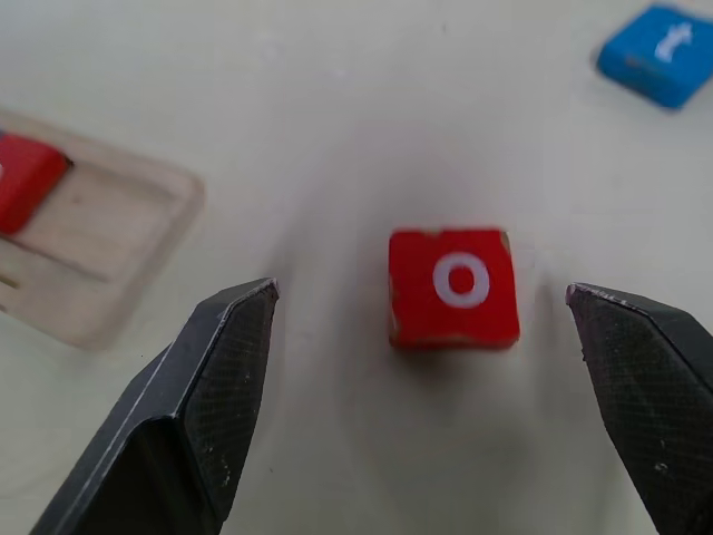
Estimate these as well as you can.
Q: Compute the depth of point (650, 418) in camera coordinates. Report lengths in centimetres. Answer in JSON.
A: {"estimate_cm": 7.0}
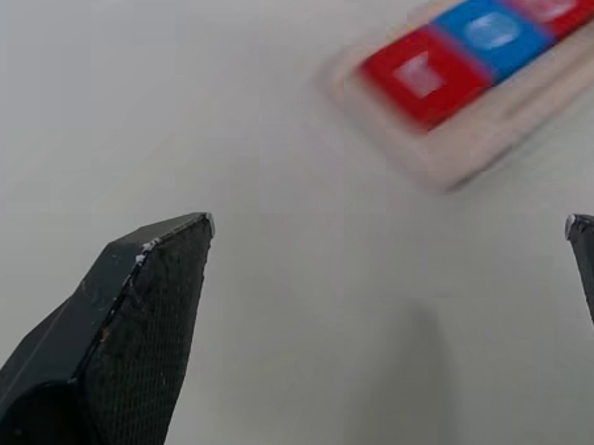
Q: Compute the depth of point (325, 83) in camera coordinates. Report lengths in centimetres. Answer in JSON.
A: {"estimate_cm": 16.2}
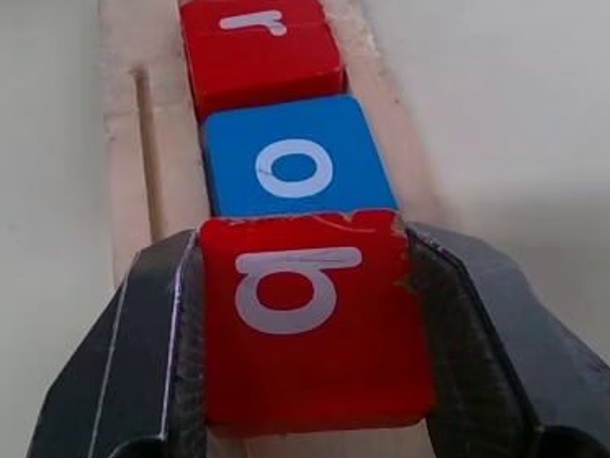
Q: Compute the depth of point (197, 215) in camera coordinates. Report lengths in centimetres. Answer in JSON.
A: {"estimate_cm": 12.0}
